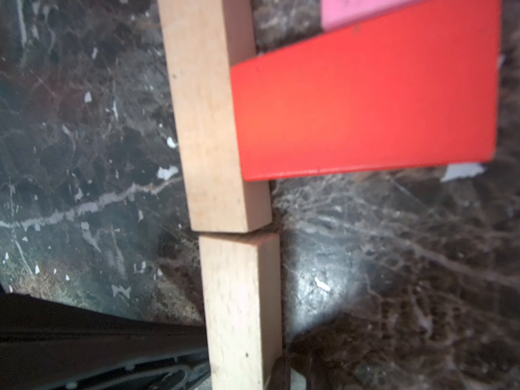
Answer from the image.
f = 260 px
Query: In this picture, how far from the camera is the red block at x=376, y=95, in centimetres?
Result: approx. 5.8 centimetres
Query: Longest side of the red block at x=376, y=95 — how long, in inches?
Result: approx. 2.4 inches
